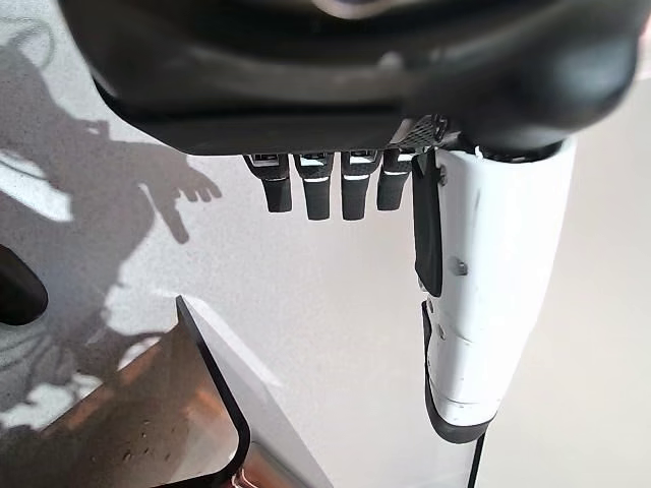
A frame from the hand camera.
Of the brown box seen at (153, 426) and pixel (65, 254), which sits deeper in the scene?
The brown box seen at (153, 426).
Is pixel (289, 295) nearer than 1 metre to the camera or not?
Yes.
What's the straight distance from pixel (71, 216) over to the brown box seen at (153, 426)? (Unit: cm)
35.6 centimetres.
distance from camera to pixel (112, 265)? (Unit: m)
0.485 metres.
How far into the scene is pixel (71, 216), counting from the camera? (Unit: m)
0.450 metres.
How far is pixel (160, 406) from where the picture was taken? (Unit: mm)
543 millimetres.
